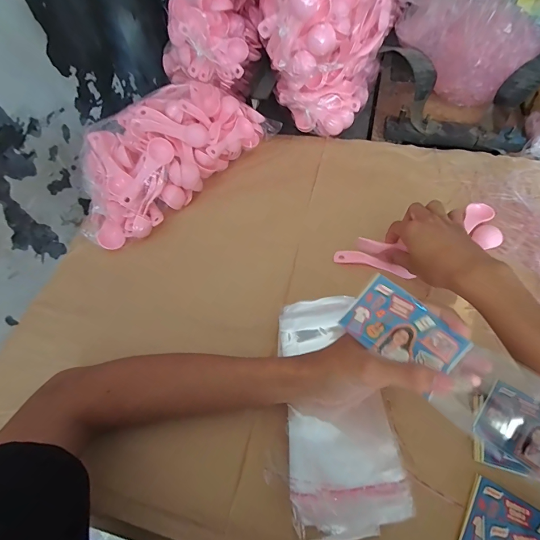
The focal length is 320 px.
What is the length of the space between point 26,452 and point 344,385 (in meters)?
0.719

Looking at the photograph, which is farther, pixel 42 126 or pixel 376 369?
pixel 42 126

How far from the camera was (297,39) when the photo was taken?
0.464 meters

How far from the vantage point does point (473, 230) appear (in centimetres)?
43.1

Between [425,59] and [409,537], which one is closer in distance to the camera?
[409,537]

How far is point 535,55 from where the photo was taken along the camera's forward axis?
0.526 meters

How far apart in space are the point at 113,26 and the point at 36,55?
0.330 meters

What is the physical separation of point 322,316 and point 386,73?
66.4 centimetres

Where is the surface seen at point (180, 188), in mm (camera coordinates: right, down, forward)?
(-135, -125, 499)

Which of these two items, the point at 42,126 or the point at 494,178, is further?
the point at 42,126

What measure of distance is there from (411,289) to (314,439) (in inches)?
8.47

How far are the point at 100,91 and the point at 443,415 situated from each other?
1277 millimetres

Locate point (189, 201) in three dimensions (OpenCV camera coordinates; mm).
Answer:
(-126, -108, 518)

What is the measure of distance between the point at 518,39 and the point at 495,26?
48mm

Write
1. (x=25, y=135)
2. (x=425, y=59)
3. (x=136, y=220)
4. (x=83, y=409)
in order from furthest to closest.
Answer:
(x=25, y=135)
(x=425, y=59)
(x=136, y=220)
(x=83, y=409)

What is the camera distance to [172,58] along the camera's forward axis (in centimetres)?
64.4

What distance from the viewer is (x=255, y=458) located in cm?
31.0

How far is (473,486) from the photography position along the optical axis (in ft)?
0.920

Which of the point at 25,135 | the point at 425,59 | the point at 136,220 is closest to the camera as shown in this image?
the point at 136,220

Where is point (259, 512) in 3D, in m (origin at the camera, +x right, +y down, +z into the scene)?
(-0.008, 0.221, 0.292)

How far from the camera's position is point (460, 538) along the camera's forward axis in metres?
0.260

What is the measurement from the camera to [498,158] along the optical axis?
1.690 ft

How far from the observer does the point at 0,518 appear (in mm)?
621
